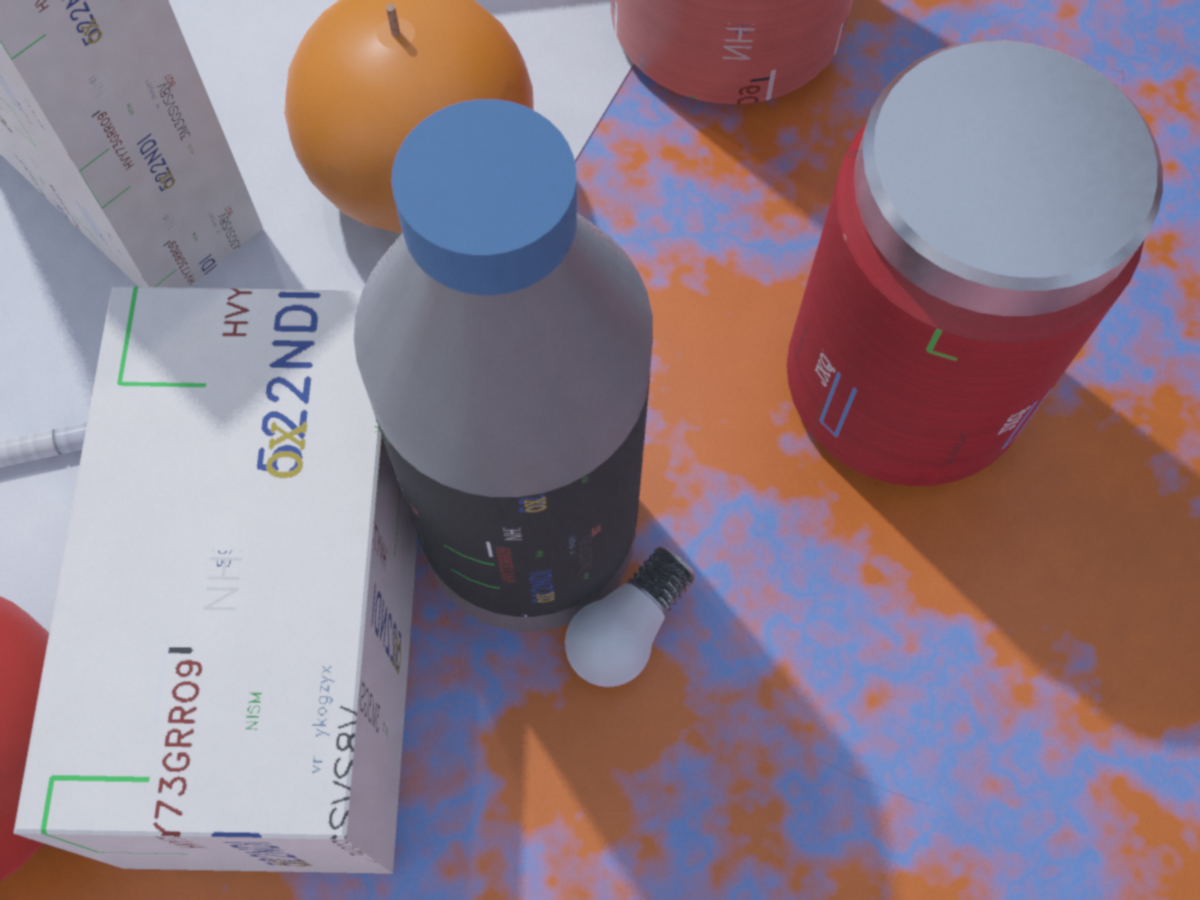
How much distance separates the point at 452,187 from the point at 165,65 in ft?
0.501

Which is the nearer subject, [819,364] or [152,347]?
[152,347]

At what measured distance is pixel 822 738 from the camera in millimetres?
357

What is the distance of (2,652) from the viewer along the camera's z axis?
1.002 feet

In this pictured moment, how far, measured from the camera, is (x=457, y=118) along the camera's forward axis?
22.5 centimetres

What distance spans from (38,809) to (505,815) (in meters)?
0.117

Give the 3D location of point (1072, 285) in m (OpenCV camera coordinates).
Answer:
(0.098, -0.034, 0.283)

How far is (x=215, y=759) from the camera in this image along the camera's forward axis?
282 mm

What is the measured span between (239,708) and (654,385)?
161 mm

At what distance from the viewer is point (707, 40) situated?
0.401 metres

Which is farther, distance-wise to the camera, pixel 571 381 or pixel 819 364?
pixel 819 364

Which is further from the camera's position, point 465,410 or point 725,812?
point 725,812

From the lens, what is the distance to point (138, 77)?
33.2 cm

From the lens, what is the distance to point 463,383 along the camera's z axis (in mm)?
245

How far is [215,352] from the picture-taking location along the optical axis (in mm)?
319

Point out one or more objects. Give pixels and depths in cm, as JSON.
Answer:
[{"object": "box", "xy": [227, 598], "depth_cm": 29.6}, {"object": "jar", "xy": [968, 257], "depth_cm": 28.3}]

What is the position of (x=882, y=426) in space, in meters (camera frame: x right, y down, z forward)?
(0.073, -0.006, 0.350)

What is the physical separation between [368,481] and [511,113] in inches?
4.31
